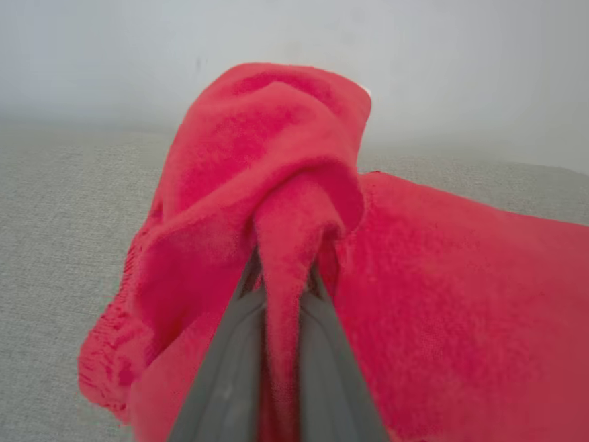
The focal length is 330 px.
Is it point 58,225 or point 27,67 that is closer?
point 58,225

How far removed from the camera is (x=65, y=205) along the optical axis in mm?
208

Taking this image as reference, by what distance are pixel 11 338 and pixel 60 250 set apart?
5.2cm

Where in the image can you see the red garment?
(265, 142)

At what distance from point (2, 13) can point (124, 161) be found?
27.8 cm

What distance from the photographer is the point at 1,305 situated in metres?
0.171

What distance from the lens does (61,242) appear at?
0.637 feet

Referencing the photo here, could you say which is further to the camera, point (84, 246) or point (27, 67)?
point (27, 67)

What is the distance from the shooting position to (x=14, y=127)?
0.240m

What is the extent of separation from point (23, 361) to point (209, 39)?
1.098 feet

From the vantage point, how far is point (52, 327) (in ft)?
0.556

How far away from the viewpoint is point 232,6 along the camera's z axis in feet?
1.067

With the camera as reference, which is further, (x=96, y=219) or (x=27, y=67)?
(x=27, y=67)

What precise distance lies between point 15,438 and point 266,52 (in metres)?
0.372

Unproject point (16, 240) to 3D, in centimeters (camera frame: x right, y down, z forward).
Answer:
(-16.6, 1.2, 19.1)

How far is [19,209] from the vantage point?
0.664 ft

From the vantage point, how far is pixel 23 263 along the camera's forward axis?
0.184 m

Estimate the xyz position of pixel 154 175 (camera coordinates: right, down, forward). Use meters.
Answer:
(-0.099, -0.032, 0.230)
